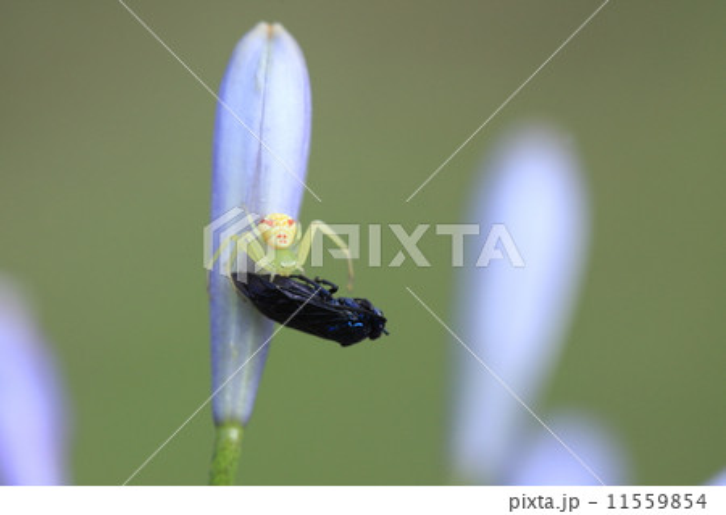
What's the depth of the green flower stem at (x=226, y=454) in this frame? (Unit: cm) Around 10.5 cm
what is distance between the green flower stem at (x=226, y=454) and the black insect at (x=312, y=307)
(Unit: cm) Around 1.4 cm
Compute the norm of the vector from point (x=539, y=423) to the yellow crab spider at (x=284, y=244). (Unit: cm) Around 2.6 cm
Is it the case that point (x=129, y=393) lies farther from the camera than the yellow crab spider at (x=284, y=244)? Yes
